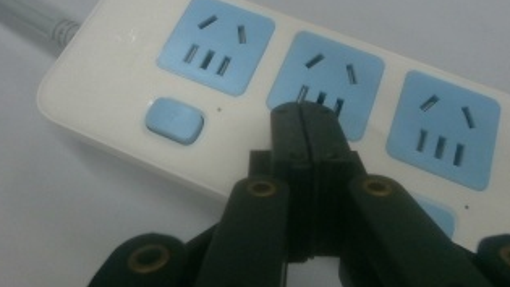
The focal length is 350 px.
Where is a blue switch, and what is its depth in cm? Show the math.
Location: (174, 119)
Edges: (149, 108), (199, 131)
Span in the image = √((199 - 149)² + (131 - 108)²) = 55 px
Physical span ≈ 1.9 cm
Distance = focal length × physical span / span in the image = 350 × 1.9 / 55 = 12.1 cm
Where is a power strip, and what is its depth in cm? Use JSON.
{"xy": [183, 59], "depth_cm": 12.5}
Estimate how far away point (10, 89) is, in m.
0.15
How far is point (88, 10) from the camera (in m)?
0.17
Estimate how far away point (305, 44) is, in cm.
12.9
